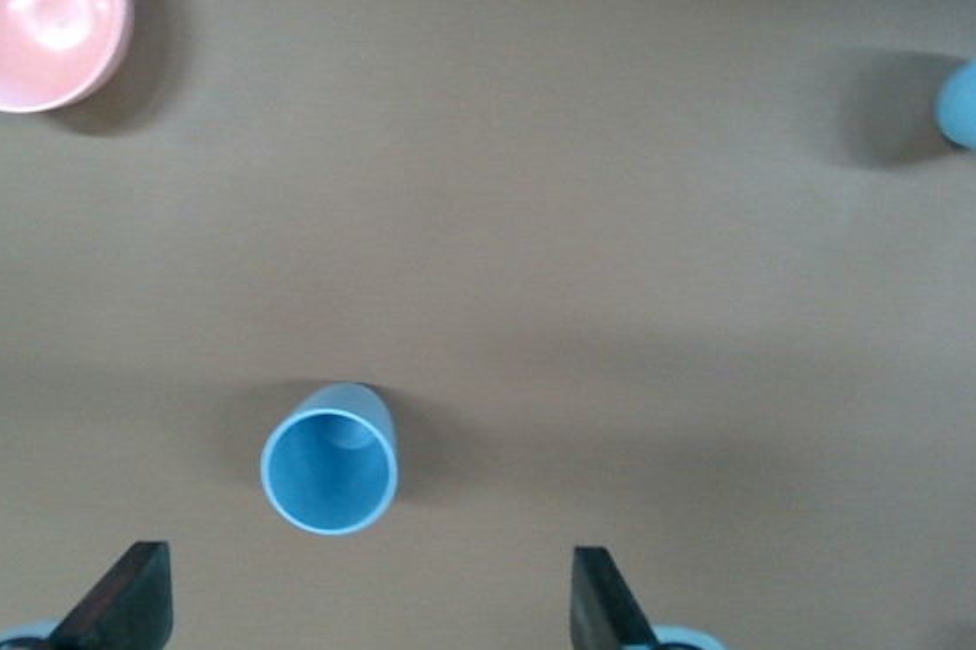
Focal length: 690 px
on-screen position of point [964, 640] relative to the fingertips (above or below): Below.
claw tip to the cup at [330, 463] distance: 333mm.
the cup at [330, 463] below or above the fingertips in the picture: Above.
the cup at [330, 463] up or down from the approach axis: Down.
